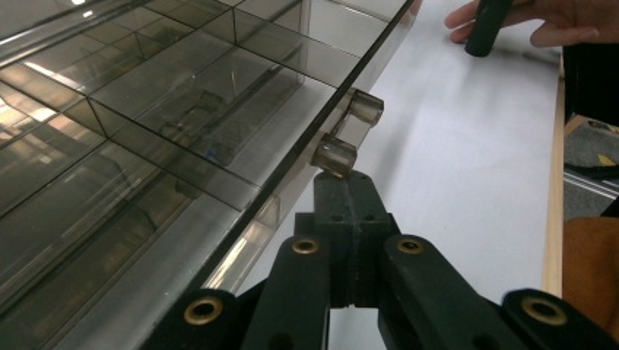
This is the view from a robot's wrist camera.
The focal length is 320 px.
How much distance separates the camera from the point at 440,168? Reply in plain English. The image puts the point at 440,168 at a depth of 21.0 centimeters.
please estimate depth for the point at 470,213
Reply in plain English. In this image, the depth of the point at 470,213 is roughly 19.1 centimeters.
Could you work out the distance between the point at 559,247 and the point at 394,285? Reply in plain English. The distance of the point at 559,247 from the point at 394,285 is about 18.0 centimeters.
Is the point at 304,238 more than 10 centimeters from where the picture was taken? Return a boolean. False
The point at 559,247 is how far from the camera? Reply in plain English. The depth of the point at 559,247 is 18.8 centimeters.
